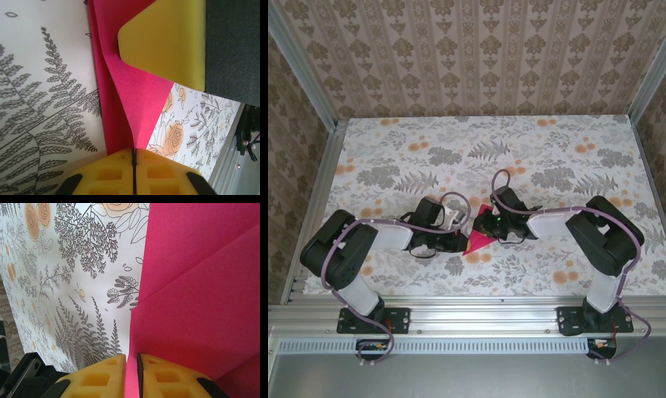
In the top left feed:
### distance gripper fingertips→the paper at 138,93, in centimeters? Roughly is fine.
From the end effector fingertips to the paper at 138,93 it is 4 centimeters.

